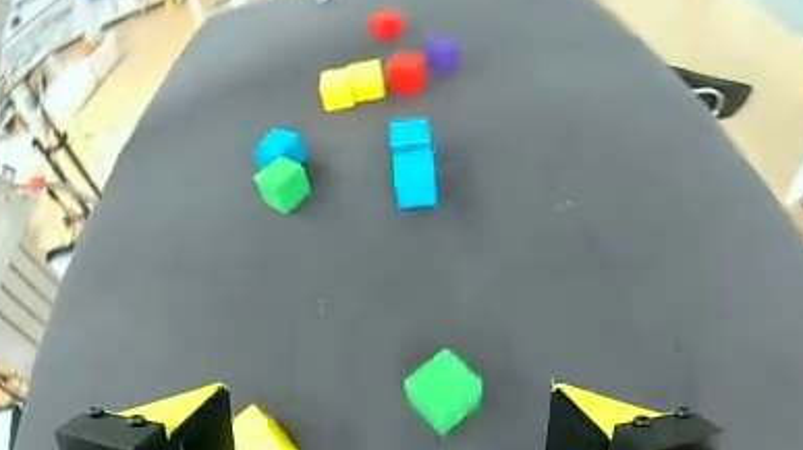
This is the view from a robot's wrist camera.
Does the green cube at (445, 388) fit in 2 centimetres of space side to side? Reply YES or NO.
NO
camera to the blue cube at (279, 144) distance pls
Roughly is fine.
It's 36 centimetres away.
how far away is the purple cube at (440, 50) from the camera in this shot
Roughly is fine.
Somewhere near 44 centimetres.
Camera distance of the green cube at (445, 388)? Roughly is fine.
Around 21 centimetres.
